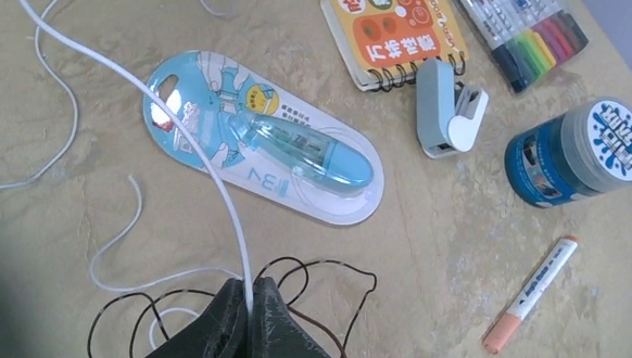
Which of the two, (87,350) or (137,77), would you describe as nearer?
(87,350)

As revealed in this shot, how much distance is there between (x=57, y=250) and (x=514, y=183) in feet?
1.072

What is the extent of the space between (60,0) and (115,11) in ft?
0.106

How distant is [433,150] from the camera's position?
35.4 cm

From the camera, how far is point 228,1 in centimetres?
32.4

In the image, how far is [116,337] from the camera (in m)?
0.238

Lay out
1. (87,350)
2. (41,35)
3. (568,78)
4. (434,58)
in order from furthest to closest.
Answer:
(568,78) → (434,58) → (41,35) → (87,350)

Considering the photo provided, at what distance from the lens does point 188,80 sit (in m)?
0.294

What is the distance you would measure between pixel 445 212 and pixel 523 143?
0.085 m

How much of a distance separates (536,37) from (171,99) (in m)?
0.316

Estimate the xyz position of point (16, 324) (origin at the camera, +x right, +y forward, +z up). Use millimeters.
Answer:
(-153, 221, -74)

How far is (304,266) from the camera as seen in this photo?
29.3 cm

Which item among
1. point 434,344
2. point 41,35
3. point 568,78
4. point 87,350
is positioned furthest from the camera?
point 568,78

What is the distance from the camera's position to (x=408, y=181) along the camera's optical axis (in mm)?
344

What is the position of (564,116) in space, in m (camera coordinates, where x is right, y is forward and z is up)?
(0.175, 0.349, 0.044)

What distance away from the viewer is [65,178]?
250 mm

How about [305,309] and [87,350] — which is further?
[305,309]

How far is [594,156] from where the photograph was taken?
322 mm

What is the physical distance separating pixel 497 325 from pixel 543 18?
27.3 centimetres

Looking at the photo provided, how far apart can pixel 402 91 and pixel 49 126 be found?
0.244 m

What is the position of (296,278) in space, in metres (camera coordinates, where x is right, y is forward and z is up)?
(-0.012, 0.289, -0.062)

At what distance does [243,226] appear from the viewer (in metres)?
0.284

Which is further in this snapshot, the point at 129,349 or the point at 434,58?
the point at 434,58
